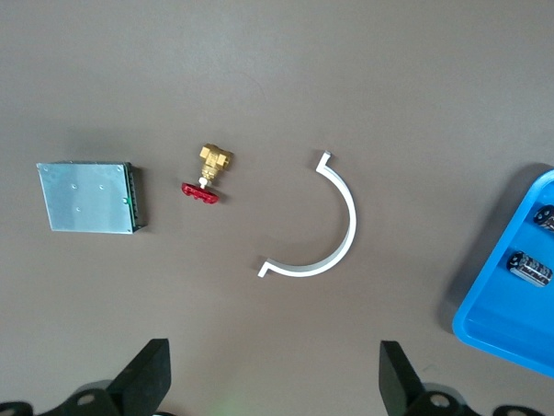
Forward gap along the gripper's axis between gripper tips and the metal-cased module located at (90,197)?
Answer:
338 millimeters
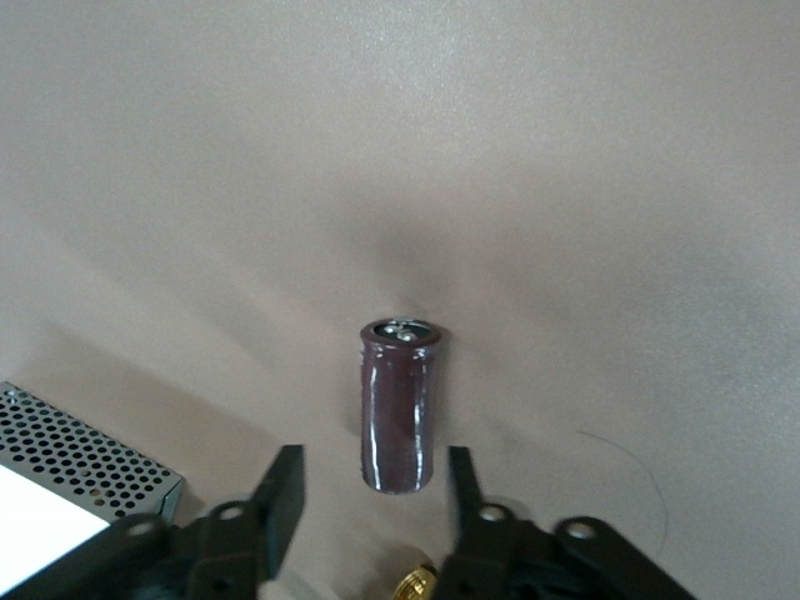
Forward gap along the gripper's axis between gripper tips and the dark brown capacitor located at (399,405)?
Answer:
8 millimeters
